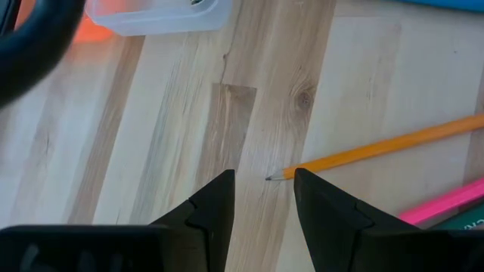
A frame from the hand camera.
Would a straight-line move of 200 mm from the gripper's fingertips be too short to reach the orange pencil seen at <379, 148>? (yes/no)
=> no
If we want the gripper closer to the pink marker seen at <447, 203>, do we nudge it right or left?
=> right
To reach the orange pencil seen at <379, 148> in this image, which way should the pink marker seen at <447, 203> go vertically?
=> up
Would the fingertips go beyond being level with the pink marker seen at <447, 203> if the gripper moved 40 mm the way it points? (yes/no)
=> yes
